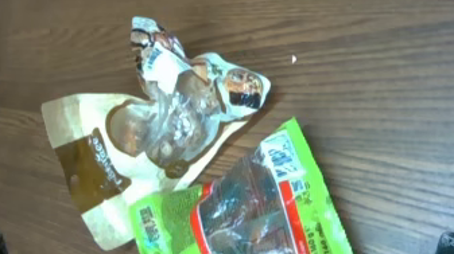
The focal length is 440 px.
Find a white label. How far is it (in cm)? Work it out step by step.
Pixel: (278, 147)
Endpoints: (272, 136), (290, 179)
Size in the image = √((290 - 272)² + (179 - 136)²) = 47 px
True size ≈ 3.8 cm
Distance = focal length · true size / size in the image = 440 · 3.8 / 47 = 35.6 cm
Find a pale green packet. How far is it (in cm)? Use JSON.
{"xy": [244, 247], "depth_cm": 32.5}
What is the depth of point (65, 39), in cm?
59.3
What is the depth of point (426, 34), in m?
0.355
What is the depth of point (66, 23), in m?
0.605
